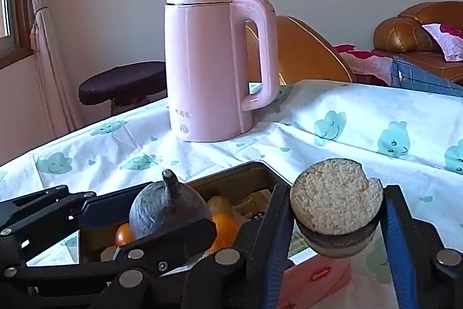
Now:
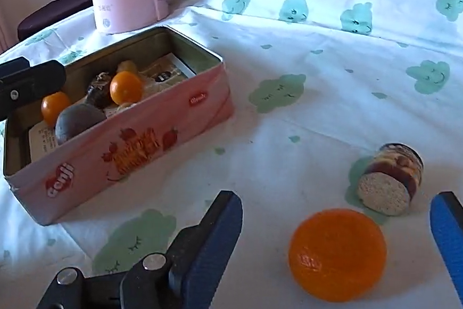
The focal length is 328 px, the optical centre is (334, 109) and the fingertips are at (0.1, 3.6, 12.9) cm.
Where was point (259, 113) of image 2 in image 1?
[379, 283]
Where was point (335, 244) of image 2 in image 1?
out of view
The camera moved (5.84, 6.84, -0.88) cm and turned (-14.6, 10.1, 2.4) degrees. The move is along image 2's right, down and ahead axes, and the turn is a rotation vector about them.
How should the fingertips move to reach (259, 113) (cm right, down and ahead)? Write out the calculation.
Same point in image 1: (379, 283)
Lens distortion: too large to triangulate
Estimated depth: about 26.6 cm
Right of the camera = (x - centre x) * depth / focal length = (259 - 334) * 26.6 / 328 = -6.1 cm
Down from the camera = (y - centre y) * depth / focal length = (113 - 109) * 26.6 / 328 = 0.3 cm
From the fingertips = (right, down, depth) - fingertips = (-6.1, 0.3, 26.6) - (0.1, 3.6, 12.9) = (-6.2, -3.3, 13.7) cm
Between the fingers? no
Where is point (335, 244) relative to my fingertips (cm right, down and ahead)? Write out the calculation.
Same point in image 1: out of view, so can't triangulate
Estimated depth: about 13.8 cm
Right of the camera: about 0.0 cm
Down from the camera: about 6.0 cm
From the fingertips = (right, down, depth) - fingertips = (0.0, 6.0, 13.8) - (0.1, 3.6, 12.9) = (-0.1, 2.4, 0.9) cm
Between the fingers? no
